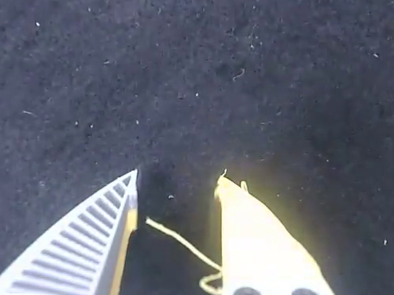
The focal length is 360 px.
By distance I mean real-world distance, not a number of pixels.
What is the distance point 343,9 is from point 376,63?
2.6 centimetres

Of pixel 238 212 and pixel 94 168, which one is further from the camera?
pixel 94 168

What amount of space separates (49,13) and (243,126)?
8.4 cm

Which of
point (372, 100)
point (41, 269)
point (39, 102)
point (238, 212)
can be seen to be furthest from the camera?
point (372, 100)

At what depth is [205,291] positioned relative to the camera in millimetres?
136

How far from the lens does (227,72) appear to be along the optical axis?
0.458 ft

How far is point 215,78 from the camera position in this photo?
0.455ft

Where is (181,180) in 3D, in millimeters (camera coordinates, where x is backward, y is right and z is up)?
(-136, -6, -12)

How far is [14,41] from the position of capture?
12.7 centimetres

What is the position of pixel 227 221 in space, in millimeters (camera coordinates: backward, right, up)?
(-104, 8, -21)

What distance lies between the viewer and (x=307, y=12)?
0.477ft

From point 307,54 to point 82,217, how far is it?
0.104 meters

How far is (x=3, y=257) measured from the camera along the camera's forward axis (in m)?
0.125

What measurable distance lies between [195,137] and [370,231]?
7.9 centimetres

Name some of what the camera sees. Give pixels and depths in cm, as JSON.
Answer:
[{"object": "black table", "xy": [174, 41], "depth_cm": 13.6}]

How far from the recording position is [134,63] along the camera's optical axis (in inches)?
5.26

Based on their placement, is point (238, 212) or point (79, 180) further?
point (79, 180)

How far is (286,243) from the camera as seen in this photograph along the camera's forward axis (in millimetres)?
96
